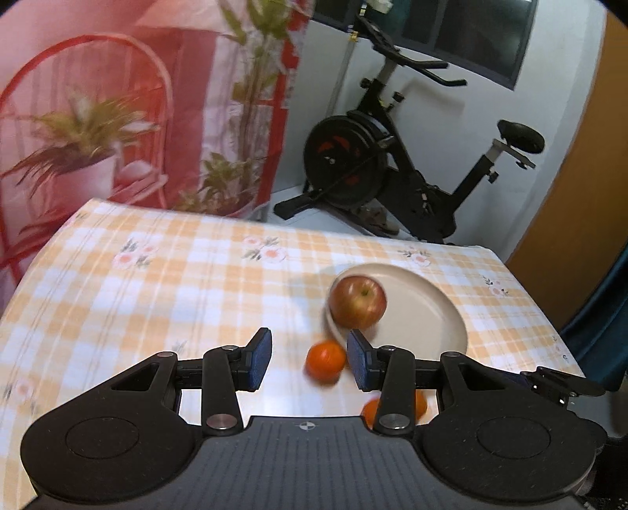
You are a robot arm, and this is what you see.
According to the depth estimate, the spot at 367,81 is 1119 mm from the camera.
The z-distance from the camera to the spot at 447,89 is 1130 mm.
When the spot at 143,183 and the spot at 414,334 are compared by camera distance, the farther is the spot at 143,183.
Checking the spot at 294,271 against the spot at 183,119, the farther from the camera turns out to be the spot at 183,119.
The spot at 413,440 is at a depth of 55 mm.
